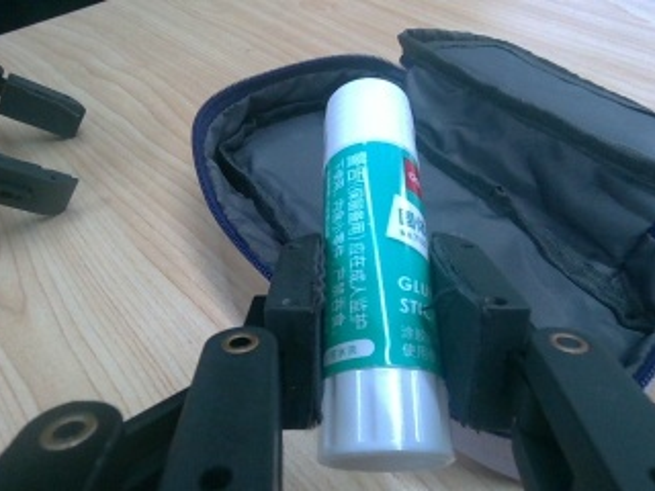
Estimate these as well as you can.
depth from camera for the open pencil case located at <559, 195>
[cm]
I'd say 19.6 centimetres.

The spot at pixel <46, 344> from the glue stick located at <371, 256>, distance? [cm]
Estimated: 15.9 centimetres.

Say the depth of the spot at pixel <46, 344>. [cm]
18.4 centimetres or so.

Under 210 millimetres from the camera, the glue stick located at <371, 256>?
Yes

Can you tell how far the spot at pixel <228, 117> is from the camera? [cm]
It's 22.4 centimetres away.

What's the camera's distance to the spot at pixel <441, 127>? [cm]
The depth is 24.0 centimetres.

